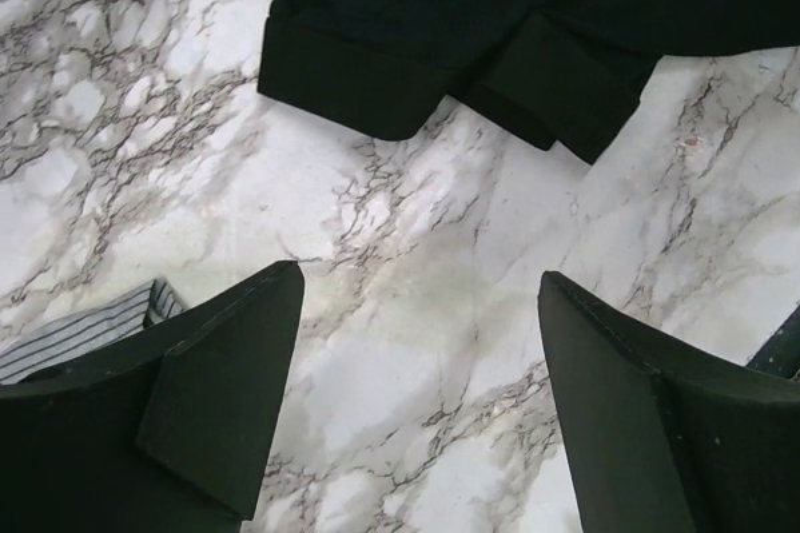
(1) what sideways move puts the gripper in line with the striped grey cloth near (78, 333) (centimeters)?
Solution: 18.2 to the left
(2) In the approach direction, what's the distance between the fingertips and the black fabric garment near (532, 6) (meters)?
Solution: 0.137
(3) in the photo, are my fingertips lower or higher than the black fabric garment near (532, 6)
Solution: lower
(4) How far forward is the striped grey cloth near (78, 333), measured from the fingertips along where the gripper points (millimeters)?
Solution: 49
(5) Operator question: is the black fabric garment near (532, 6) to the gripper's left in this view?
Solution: no
